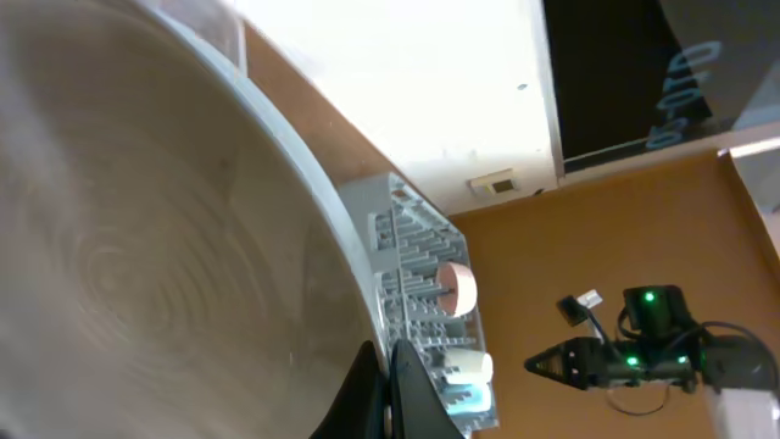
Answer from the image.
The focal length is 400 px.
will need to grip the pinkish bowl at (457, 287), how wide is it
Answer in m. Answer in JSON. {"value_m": 0.071}
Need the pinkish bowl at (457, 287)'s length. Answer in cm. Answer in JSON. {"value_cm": 10.4}
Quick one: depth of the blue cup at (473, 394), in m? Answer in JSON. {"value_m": 0.815}
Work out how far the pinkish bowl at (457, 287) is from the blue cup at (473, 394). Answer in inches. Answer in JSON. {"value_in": 9.2}
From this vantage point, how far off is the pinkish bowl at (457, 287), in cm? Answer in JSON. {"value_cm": 78.5}
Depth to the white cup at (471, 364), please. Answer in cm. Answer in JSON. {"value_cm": 79.5}
